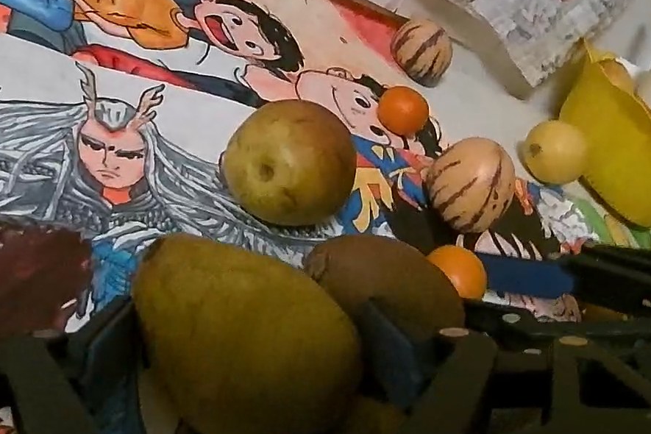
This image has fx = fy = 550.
breadth of the brown round fruit near (287,166): 2.0 inches
sensor-to-striped tan fruit near (471,176) distance: 10.9 inches
the yellow bowl near (647,179) depth (from camera): 15.9 inches
the yellow fruit near (557,146) camera depth: 15.4 inches
